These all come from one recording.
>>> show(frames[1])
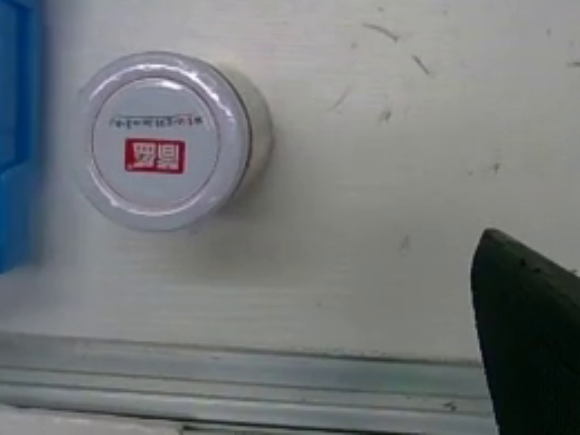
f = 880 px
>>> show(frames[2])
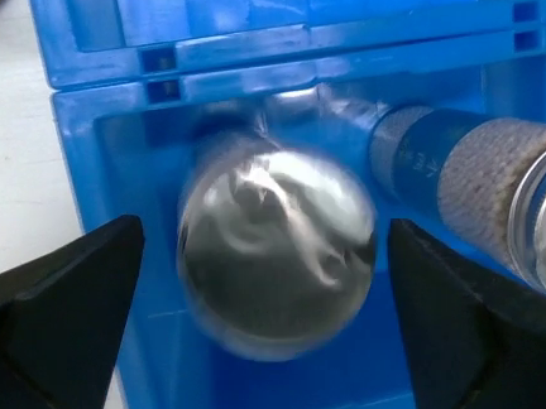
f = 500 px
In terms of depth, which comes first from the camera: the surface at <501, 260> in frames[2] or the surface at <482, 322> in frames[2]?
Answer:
the surface at <482, 322> in frames[2]
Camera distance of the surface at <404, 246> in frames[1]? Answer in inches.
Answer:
~15.2 inches
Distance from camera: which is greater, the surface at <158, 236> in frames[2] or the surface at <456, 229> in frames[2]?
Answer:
the surface at <158, 236> in frames[2]
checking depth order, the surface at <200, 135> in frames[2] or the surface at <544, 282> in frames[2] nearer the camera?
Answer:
the surface at <544, 282> in frames[2]
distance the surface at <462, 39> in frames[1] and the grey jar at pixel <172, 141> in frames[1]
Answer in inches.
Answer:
~5.9 inches
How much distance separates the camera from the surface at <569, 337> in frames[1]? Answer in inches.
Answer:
~4.2 inches
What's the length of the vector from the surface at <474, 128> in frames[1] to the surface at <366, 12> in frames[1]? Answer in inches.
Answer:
~2.7 inches
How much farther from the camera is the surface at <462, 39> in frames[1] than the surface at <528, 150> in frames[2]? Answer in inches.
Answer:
8.1 inches
